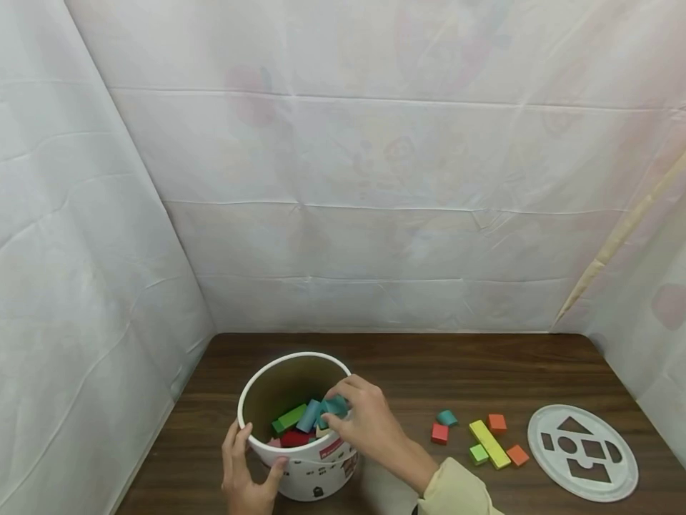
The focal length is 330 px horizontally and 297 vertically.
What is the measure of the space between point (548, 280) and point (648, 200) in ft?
0.81

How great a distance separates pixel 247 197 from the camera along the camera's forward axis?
60.4 centimetres

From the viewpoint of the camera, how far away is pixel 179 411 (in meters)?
0.72

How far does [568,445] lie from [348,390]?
477 mm

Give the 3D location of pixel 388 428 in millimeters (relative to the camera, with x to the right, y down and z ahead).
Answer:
(54, 224, 391)

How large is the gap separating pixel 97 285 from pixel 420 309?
61.0 cm

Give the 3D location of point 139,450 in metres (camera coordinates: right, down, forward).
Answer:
(-0.361, 0.380, 0.623)

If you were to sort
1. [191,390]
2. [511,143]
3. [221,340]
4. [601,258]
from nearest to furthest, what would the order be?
[511,143], [601,258], [191,390], [221,340]

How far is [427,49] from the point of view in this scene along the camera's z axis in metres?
0.45

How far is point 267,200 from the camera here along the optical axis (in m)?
0.61

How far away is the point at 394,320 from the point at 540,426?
14.65 inches

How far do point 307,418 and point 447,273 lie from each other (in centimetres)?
42.0

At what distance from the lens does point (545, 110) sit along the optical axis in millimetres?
486

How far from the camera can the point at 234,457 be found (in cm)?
44.8

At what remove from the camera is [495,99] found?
18.84 inches

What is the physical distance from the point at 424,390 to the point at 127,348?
22.39 inches

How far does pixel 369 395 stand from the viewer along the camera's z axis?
0.41 metres

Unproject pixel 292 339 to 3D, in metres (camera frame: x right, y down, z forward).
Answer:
(-0.127, 0.231, 0.857)

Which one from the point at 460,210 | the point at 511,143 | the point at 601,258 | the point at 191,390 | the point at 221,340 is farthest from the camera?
the point at 221,340

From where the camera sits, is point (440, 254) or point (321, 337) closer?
point (440, 254)

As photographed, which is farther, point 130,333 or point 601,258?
point 601,258

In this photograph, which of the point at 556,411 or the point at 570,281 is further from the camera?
the point at 570,281

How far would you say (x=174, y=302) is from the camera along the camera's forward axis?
71.3 centimetres
